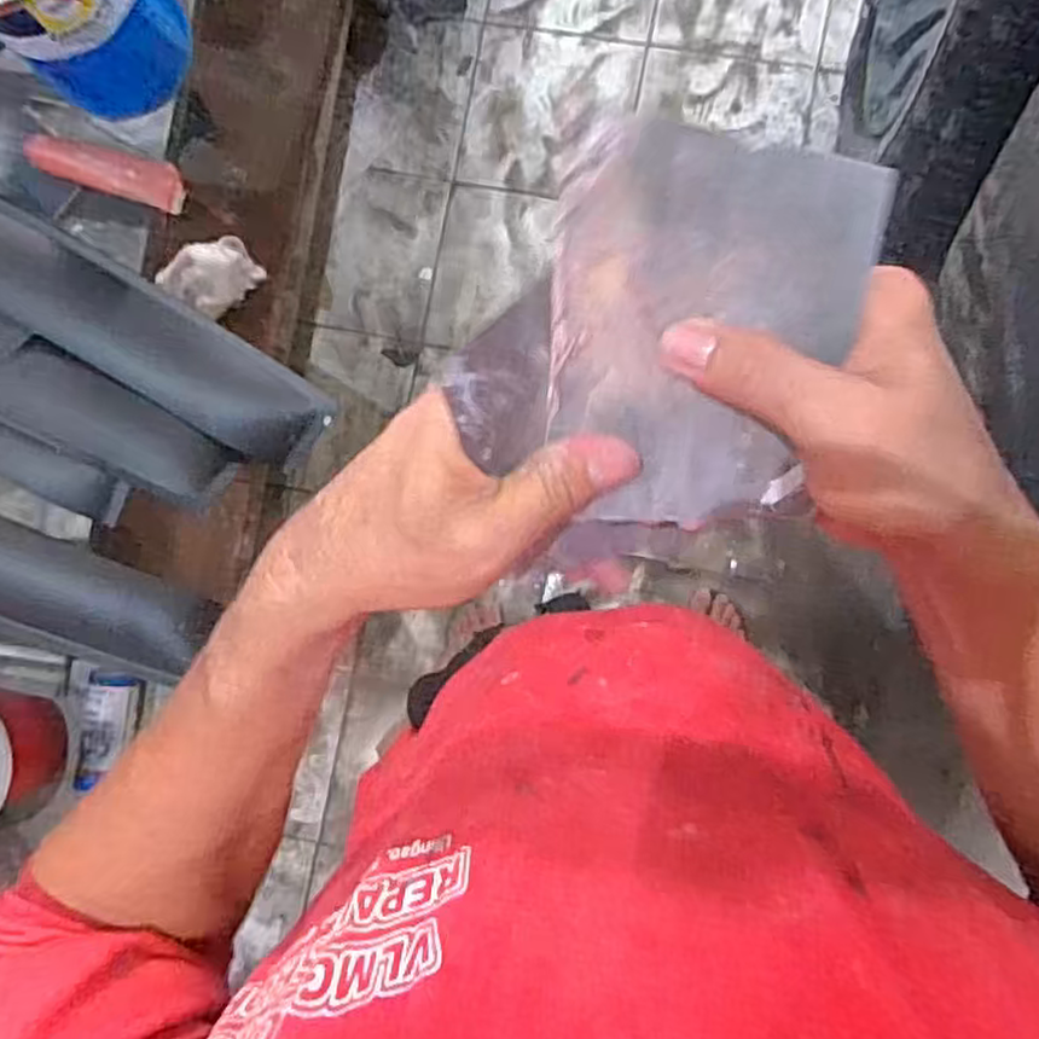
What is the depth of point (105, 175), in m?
0.892
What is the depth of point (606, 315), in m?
0.264
